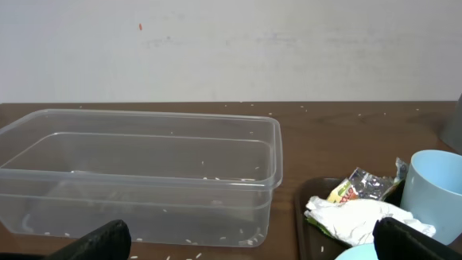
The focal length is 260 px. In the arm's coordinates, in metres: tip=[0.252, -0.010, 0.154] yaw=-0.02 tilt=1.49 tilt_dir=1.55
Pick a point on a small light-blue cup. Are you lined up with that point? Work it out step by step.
Small light-blue cup: at (455, 201)
Where the gripper would land if lowered vertically: below the image
Error right in the image ≈ 0.187 m
Error up in the image ≈ 0.108 m
Image right, in the arm's axes = (cos(yaw), sin(yaw)) = (cos(-0.02), sin(-0.02)) = (1.000, -0.020)
Image up, in the arm's axes = (-sin(yaw), cos(yaw)) = (0.020, 1.000)
Move = error right · image right + error up · image up = 0.187 · (1.000, -0.020) + 0.108 · (0.020, 1.000) = (0.189, 0.104) m
New position = tip + move = (0.252, -0.010) + (0.189, 0.104) = (0.441, 0.094) m
Length of the move = √(0.189² + 0.104²) = 0.216 m
Lined up (within 0.02 m)? 0.216 ≥ 0.02, so no
